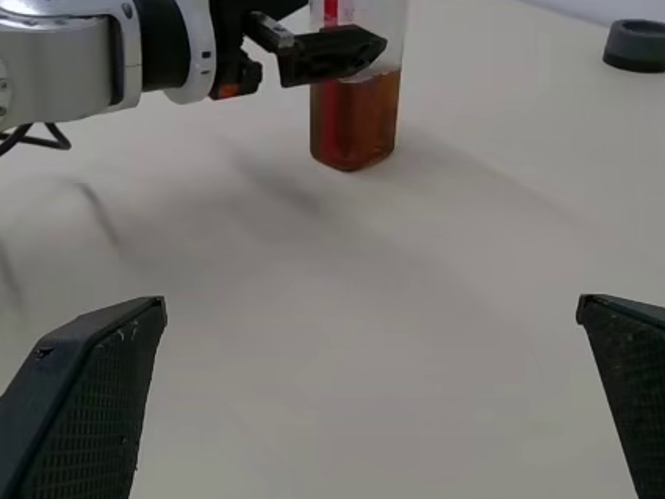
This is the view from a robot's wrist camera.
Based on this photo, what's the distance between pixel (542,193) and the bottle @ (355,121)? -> The 3D distance between pixel (542,193) and the bottle @ (355,121) comes to 13 cm.
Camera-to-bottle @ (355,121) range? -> The distance from the camera to the bottle @ (355,121) comes out to 40 cm.
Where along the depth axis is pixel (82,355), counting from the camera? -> The camera is separated from pixel (82,355) by 7 cm.
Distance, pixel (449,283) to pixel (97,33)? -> Straight-line distance, pixel (449,283) to pixel (97,33): 21 cm.
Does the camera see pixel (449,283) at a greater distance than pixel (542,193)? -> no
